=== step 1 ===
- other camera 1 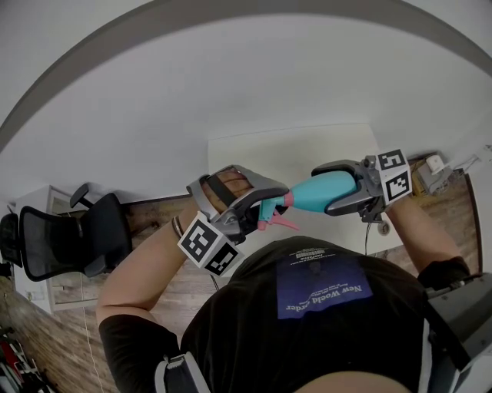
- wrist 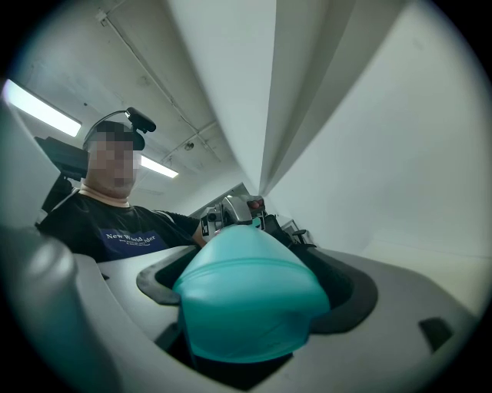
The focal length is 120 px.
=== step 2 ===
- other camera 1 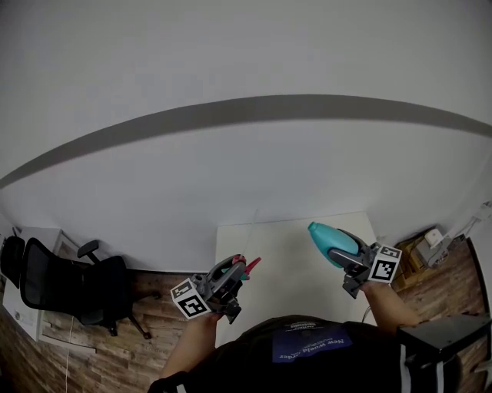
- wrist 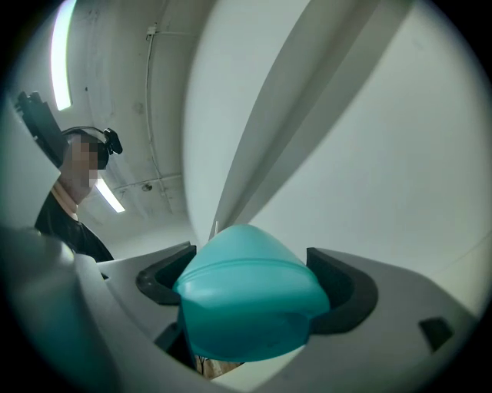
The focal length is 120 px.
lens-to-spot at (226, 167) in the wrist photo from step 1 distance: 3.56 m.
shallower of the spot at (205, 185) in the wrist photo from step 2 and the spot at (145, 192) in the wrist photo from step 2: The spot at (205, 185) in the wrist photo from step 2.
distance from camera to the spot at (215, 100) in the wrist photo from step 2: 0.45 m.
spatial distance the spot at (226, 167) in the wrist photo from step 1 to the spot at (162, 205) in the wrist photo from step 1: 2.78 m.
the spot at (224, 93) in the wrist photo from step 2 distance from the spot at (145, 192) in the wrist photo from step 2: 3.04 m.
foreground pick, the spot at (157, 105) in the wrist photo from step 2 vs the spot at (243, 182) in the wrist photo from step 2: The spot at (243, 182) in the wrist photo from step 2.
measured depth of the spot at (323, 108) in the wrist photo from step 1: 0.31 m.
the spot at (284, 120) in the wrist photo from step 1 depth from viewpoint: 0.48 m.
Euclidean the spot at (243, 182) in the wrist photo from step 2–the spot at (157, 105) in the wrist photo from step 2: 1.68 m.
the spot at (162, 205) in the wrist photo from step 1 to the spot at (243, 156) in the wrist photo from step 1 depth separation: 2.11 m.
